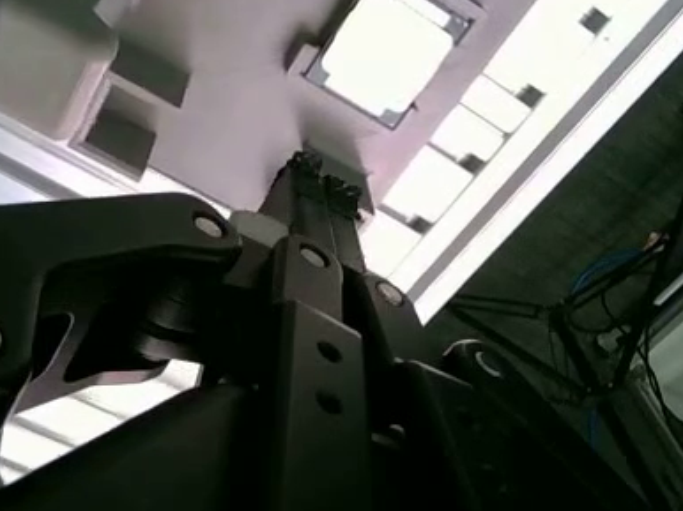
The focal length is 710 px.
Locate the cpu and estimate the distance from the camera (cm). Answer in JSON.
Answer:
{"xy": [386, 53], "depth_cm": 29.0}

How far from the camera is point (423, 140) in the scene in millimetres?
330

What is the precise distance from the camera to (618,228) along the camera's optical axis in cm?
138.8

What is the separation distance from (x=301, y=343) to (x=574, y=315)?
137.6 cm

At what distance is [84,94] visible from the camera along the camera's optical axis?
0.533ft

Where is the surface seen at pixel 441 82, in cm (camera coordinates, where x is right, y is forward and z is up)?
(4.3, 31.4, 7.6)

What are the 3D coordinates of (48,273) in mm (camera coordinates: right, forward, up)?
(-37, 85, -2)

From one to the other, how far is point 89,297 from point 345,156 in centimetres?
24.2

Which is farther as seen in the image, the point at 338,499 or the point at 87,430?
the point at 87,430

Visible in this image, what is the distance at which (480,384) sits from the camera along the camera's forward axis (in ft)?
0.383

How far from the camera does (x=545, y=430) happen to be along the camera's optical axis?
0.111 m

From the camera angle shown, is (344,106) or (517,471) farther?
(344,106)

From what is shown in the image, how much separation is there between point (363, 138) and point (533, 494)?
0.825ft

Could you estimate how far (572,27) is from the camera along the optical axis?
315mm

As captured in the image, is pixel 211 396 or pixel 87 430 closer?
pixel 211 396

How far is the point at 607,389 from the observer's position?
3.710ft

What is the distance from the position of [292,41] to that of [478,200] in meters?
0.123

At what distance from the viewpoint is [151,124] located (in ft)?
1.021
